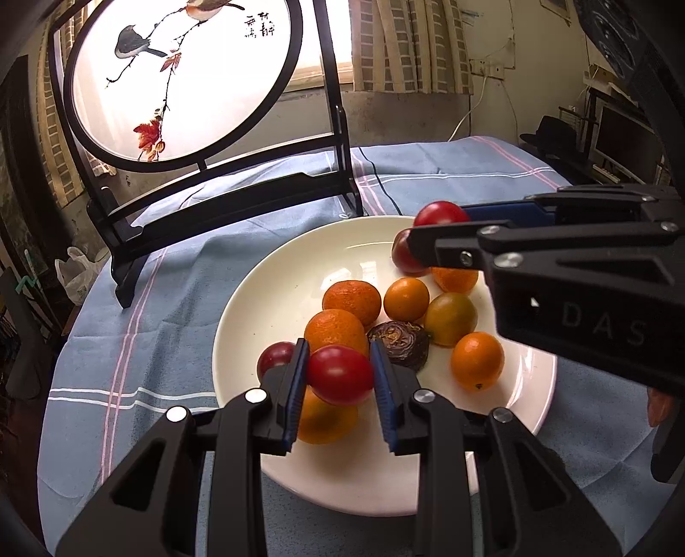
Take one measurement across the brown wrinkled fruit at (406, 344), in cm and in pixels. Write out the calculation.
Actual span ≈ 4.3 cm
Edges: (369, 330), (428, 353)
Span in the image = √((428 − 369)² + (353 − 330)²) = 63 px
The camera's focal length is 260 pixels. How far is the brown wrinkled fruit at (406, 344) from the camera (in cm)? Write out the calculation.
Depth = focal length × actual span ÷ span in the image = 260 × 4.3 ÷ 63 = 17.7 cm
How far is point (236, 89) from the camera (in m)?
0.22
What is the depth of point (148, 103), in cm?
18.5
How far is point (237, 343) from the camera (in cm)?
18.8
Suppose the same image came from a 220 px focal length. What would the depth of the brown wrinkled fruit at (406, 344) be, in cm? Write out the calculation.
Depth = focal length × actual span ÷ span in the image = 220 × 4.3 ÷ 63 = 15.0 cm
